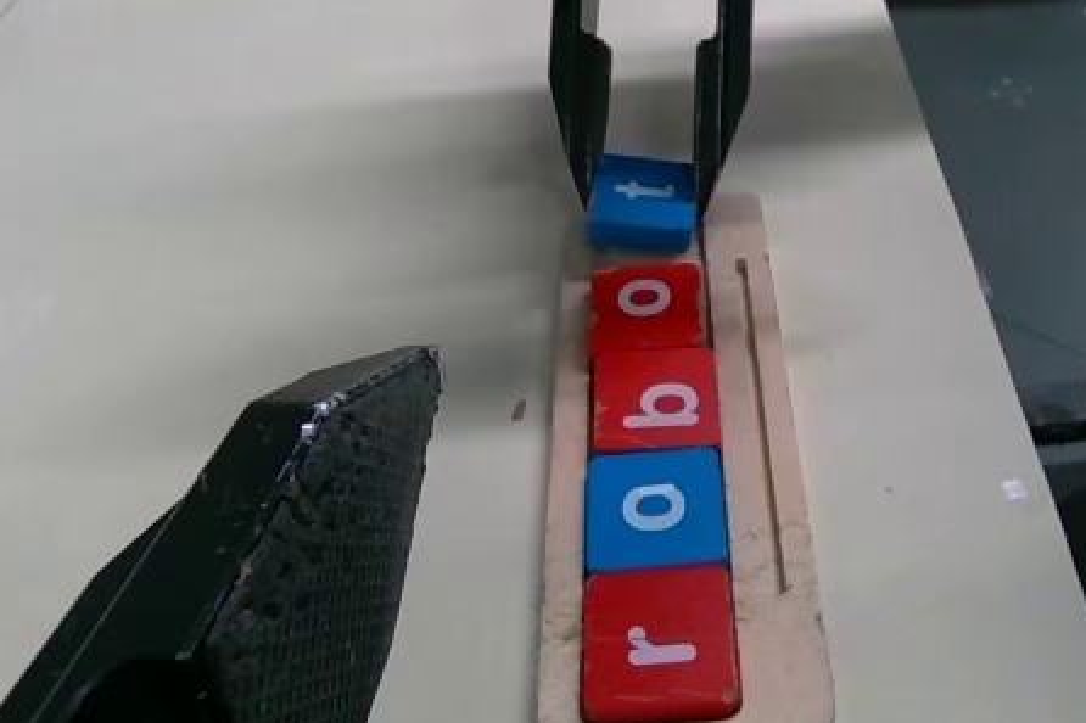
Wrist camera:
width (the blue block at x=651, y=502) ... 32 millimeters.
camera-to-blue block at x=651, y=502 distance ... 223 millimeters.
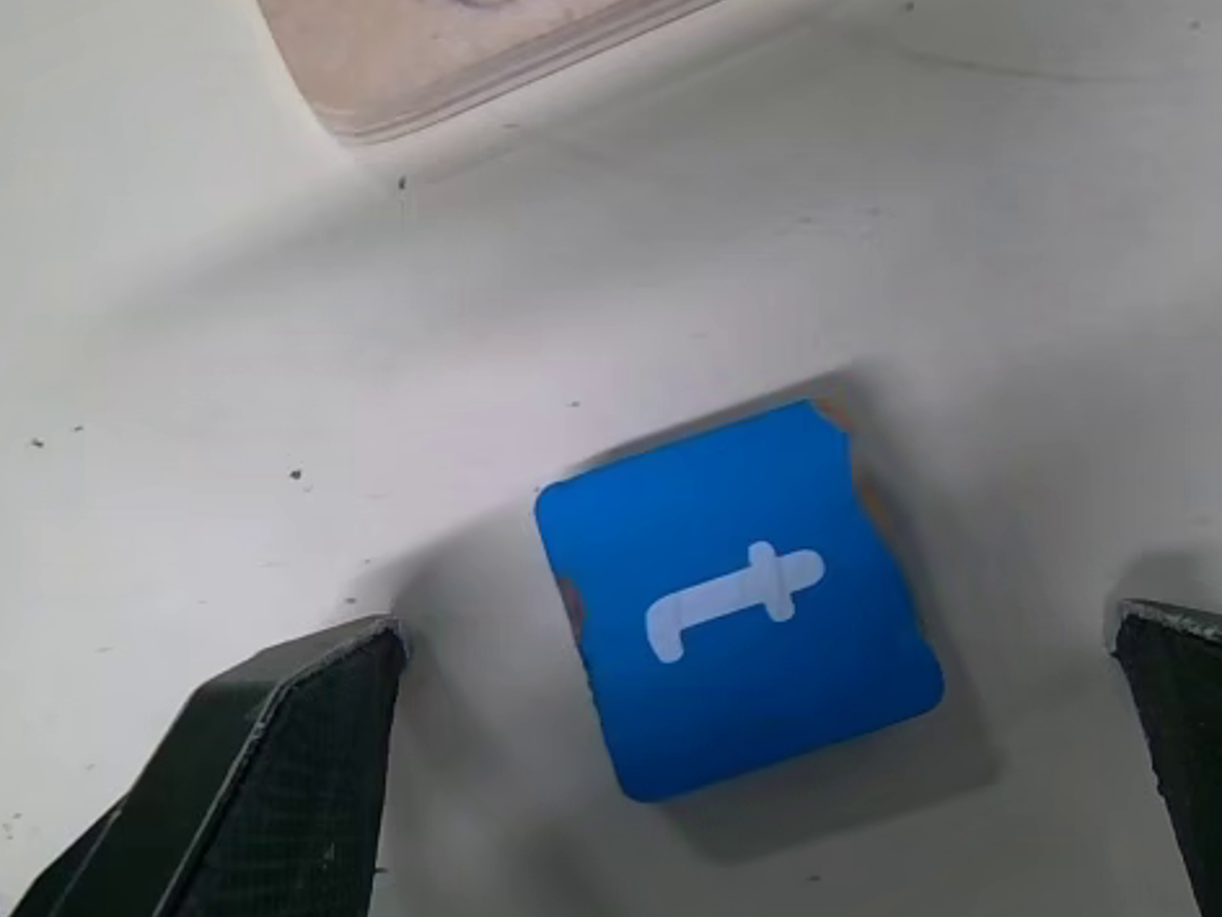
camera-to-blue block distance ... 94 millimeters.
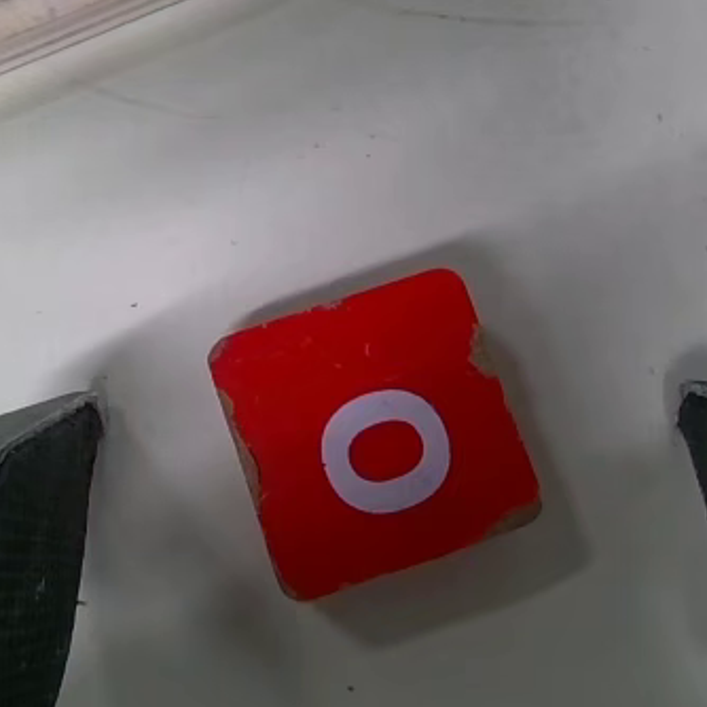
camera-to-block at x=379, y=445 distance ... 95 millimeters.
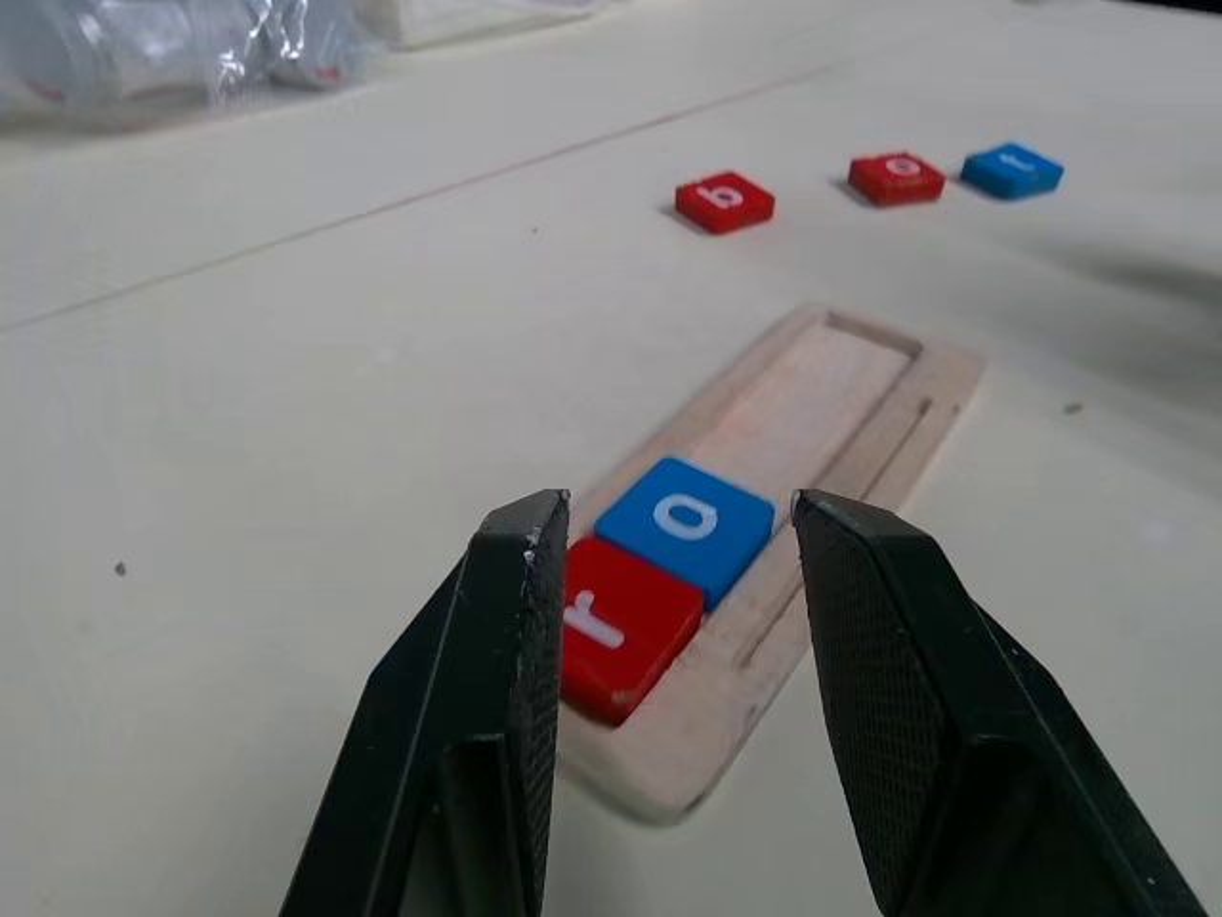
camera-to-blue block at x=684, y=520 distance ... 170 millimeters.
